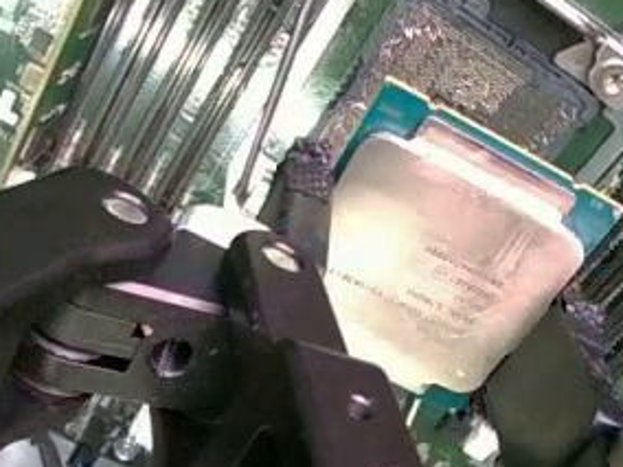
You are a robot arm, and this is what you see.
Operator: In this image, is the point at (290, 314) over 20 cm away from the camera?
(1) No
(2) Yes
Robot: 1
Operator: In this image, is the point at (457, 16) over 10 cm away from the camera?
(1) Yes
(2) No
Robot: 1
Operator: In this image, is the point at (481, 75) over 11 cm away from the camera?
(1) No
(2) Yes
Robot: 2
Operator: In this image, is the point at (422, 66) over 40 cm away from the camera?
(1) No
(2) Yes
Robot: 1
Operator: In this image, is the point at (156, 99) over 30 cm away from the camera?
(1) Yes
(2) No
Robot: 2
